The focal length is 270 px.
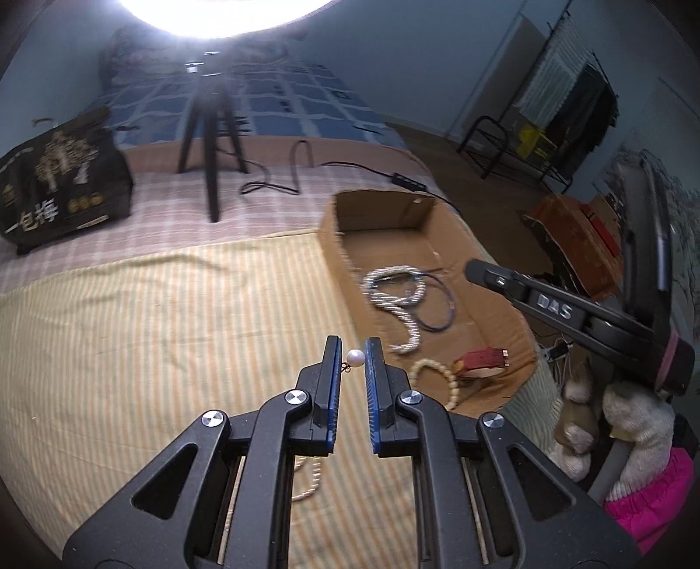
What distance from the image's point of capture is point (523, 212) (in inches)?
61.19

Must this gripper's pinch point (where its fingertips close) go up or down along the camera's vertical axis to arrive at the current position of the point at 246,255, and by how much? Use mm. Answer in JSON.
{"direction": "up", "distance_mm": 58}

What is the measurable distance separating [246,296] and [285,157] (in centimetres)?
27.5

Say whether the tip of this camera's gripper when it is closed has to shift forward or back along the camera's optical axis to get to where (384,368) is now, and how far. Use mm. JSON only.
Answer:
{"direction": "back", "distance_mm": 34}

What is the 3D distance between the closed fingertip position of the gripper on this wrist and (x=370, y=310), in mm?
83

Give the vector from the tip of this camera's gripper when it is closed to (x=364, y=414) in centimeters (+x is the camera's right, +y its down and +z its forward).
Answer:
(1.3, 8.9, 9.0)

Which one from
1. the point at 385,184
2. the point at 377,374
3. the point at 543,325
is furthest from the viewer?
the point at 543,325

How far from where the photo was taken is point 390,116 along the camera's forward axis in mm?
1626

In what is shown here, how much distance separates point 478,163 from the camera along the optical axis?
5.437 feet

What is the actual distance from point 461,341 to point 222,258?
286mm

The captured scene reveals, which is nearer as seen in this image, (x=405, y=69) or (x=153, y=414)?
(x=153, y=414)

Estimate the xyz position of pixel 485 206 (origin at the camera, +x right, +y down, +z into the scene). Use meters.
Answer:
(0.753, -0.388, 1.340)

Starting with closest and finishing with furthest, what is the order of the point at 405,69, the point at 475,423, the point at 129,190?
1. the point at 475,423
2. the point at 129,190
3. the point at 405,69

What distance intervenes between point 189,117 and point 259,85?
0.60m

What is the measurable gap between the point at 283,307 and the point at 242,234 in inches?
4.21

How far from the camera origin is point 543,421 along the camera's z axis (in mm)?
260

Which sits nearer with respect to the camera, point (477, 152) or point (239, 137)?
point (239, 137)

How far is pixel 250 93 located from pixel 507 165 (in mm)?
2315

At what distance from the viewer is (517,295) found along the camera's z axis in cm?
12.9

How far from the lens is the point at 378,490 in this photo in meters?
0.18

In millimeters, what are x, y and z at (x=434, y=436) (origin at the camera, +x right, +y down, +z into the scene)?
(23, 44, 62)

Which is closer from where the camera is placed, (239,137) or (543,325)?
(239,137)

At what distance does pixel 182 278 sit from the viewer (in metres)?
0.23

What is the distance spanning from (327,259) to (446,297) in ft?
0.51

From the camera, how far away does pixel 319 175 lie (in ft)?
1.34

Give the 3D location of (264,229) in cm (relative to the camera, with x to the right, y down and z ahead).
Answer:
(-10.3, -5.7, 31.0)

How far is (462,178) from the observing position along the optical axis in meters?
1.45
